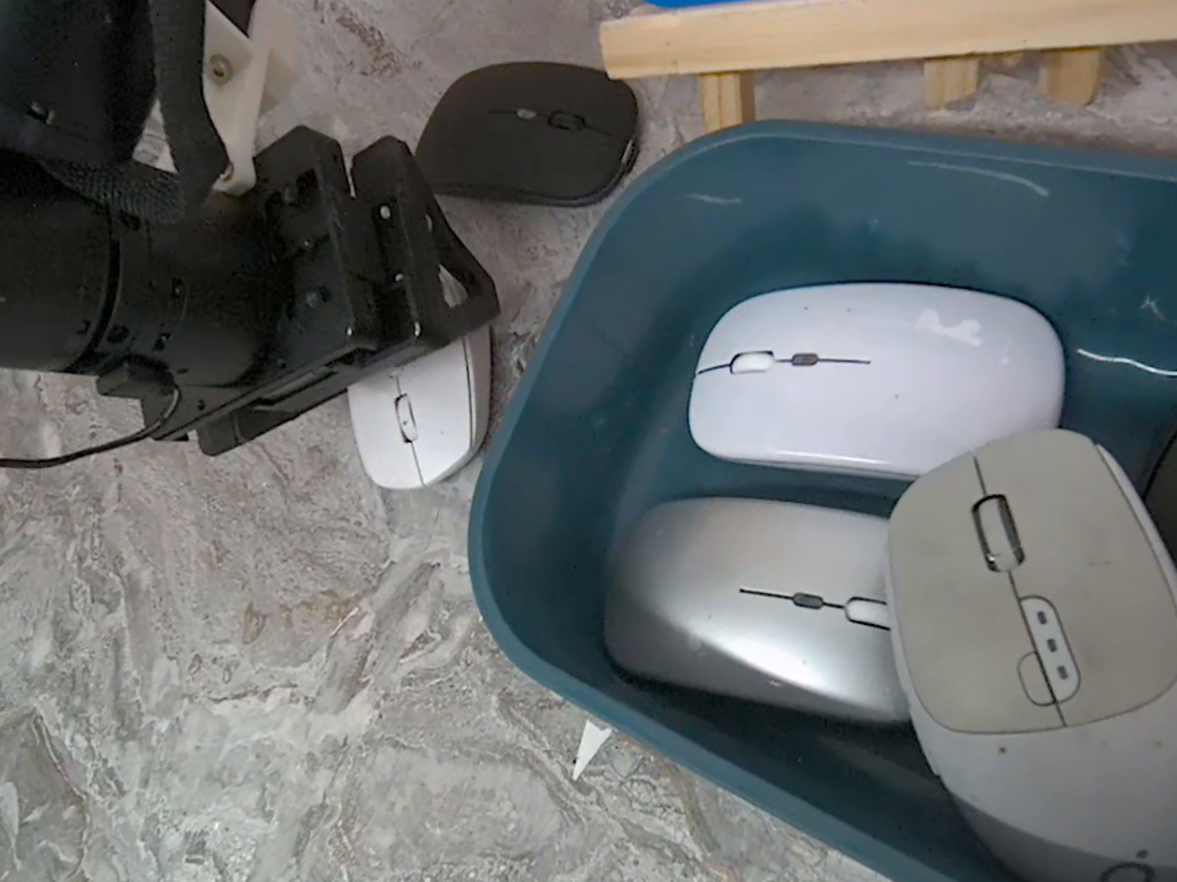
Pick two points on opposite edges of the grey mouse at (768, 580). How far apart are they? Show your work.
True span ≈ 5.6 cm
Edges: (750, 699), (781, 502)
Apparent span = √((781 − 750)² + (699 − 502)²) = 199 px
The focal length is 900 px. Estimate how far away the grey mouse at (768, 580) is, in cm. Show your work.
Distance = focal length × true span / apparent span = 900 × 5.6 / 199 = 25.3 cm
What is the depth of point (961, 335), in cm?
26.5
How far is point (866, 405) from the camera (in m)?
0.270
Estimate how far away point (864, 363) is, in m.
0.272
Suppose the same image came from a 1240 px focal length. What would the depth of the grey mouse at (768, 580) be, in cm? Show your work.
Distance = focal length × true span / apparent span = 1240 × 5.6 / 199 = 34.9 cm
